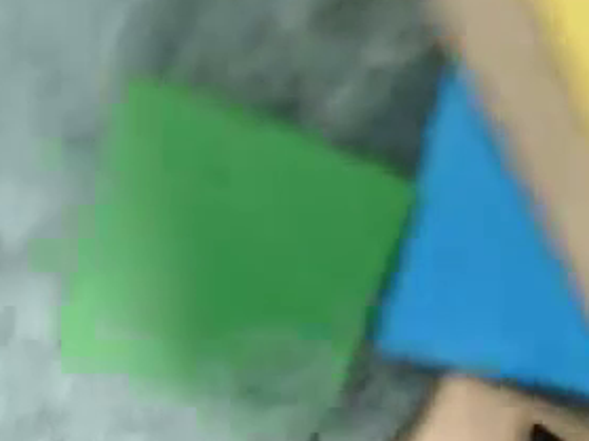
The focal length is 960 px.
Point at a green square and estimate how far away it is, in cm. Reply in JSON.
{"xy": [237, 239], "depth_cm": 10.5}
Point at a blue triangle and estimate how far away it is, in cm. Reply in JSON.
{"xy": [482, 298], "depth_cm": 10.9}
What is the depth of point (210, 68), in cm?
11.5
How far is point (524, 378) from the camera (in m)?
0.115
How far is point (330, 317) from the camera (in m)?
0.109
